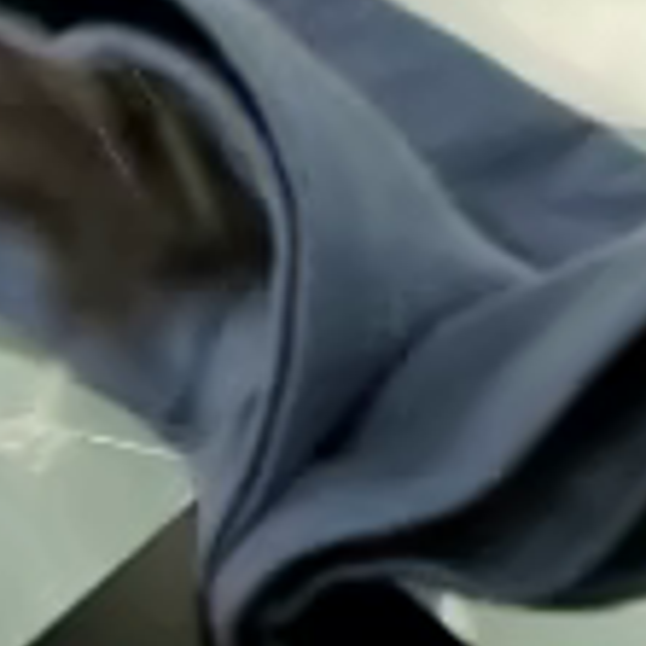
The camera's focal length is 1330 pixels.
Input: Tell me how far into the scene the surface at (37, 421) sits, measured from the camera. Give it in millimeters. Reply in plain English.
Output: It's about 538 mm away.
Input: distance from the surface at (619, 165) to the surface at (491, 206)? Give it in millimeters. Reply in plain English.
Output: Estimated: 41 mm.
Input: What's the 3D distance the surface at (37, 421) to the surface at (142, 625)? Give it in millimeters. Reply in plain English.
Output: Around 404 mm, point to point.
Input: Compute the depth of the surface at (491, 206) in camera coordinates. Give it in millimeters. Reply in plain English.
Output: About 428 mm.
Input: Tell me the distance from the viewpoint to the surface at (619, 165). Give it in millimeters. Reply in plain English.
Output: Depth: 420 mm.
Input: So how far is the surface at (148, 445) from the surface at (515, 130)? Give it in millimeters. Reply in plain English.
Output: About 185 mm, straight-line.
